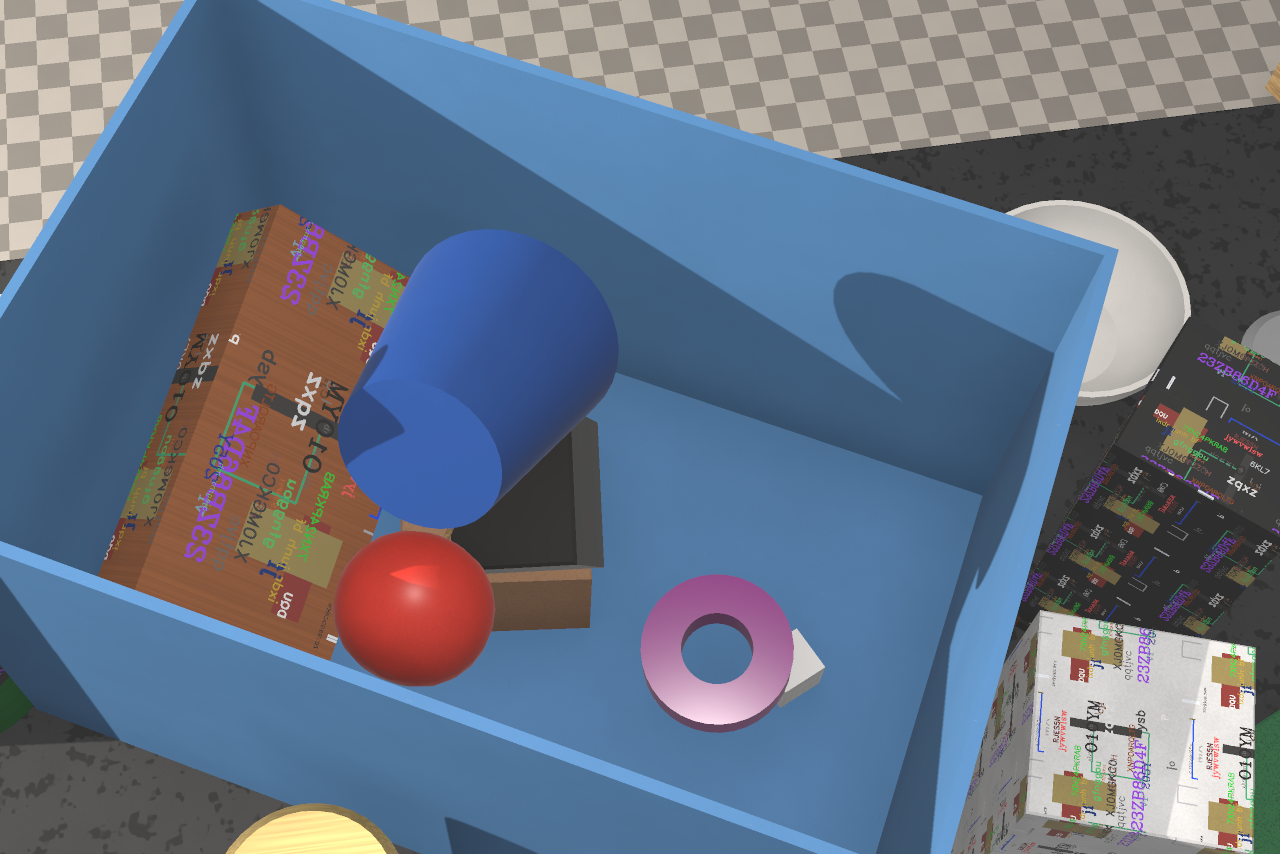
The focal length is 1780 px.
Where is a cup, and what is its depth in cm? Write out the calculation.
Position in the image: (476, 377)
Edge pixels: (411, 523), (552, 248)
Size in pixels = √((552 − 411)² + (523 − 248)²) = 309 px
Physical size ≈ 11.6 cm
Depth = focal length × physical size / size in pixels = 1780 × 11.6 / 309 = 66.8 cm
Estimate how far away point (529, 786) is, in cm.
61.9
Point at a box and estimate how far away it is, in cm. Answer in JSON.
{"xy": [261, 438], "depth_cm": 74.4}
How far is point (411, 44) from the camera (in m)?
0.714
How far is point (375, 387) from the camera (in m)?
0.614
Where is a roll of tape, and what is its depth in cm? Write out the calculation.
Position in the image: (731, 611)
Edge pixels: (717, 575), (717, 732)
Size in pixels = 732 − 575 = 157 px
Physical size ≈ 7.0 cm
Depth = focal length × physical size / size in pixels = 1780 × 7.0 / 157 = 79.4 cm
